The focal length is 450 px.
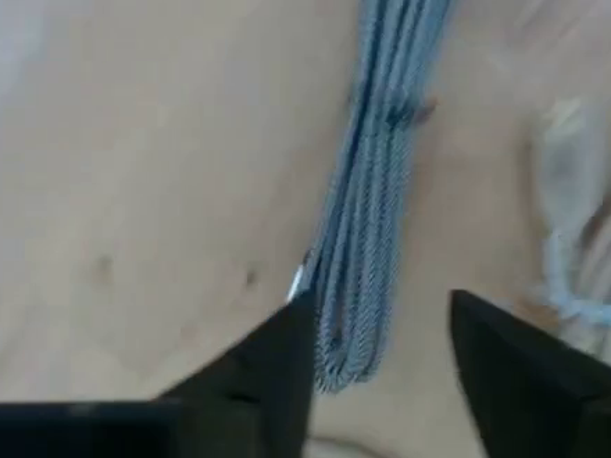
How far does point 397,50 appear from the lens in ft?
0.43

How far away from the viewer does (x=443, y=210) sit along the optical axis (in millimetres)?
144

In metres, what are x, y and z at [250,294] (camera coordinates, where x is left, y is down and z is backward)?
(0.018, 0.022, -0.153)

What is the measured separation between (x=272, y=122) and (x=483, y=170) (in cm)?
7.0

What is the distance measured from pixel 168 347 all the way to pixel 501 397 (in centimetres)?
11.6

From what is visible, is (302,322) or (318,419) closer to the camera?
(302,322)

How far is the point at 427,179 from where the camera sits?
14.3 centimetres

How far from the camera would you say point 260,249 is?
150mm

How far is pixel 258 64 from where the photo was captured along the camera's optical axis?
0.14 metres

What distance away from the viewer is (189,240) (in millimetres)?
152

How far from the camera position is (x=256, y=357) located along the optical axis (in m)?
0.07

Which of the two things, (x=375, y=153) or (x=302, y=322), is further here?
(x=375, y=153)

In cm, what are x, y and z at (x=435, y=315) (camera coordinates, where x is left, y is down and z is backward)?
(-4.4, 2.9, -14.9)

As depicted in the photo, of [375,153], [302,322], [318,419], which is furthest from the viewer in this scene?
[318,419]

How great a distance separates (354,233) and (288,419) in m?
0.07

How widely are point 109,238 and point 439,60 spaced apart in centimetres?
12.2

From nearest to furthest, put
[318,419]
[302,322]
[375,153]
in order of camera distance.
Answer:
[302,322] → [375,153] → [318,419]

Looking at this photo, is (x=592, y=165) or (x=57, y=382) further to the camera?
(x=57, y=382)

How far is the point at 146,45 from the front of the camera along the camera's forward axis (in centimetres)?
14.4

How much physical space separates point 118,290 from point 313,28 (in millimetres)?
107

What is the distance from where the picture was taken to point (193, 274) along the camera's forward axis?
0.15 meters

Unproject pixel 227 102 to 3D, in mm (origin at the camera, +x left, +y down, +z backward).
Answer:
(25, -40, -145)

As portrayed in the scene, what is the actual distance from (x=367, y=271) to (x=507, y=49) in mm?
82
